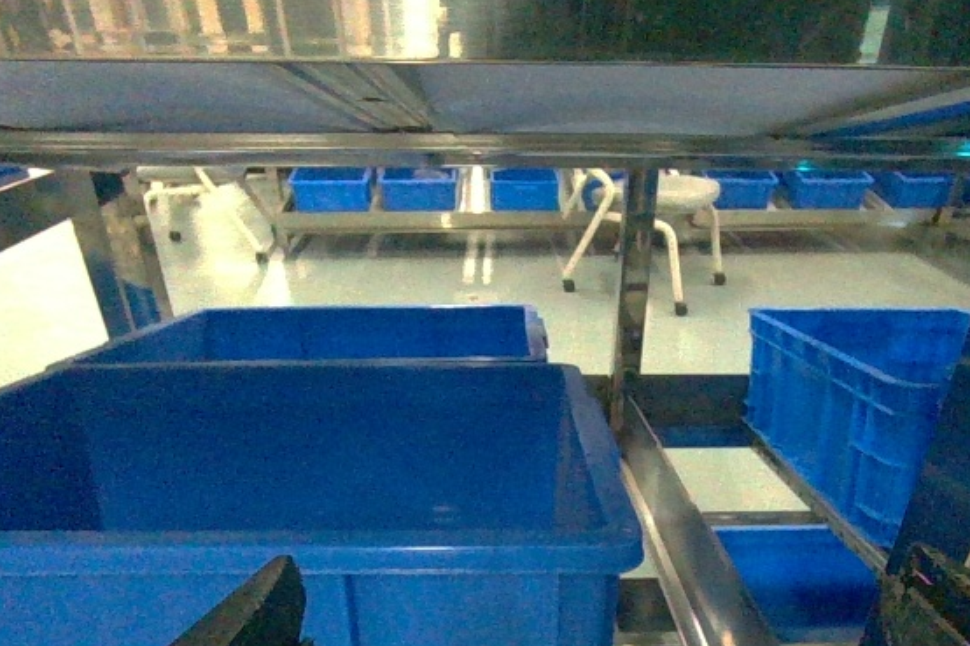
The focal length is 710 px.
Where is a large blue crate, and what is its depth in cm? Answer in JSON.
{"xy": [498, 331], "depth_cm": 97.7}
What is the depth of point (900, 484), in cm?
62.5
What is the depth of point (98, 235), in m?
0.89
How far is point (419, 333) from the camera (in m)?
0.98
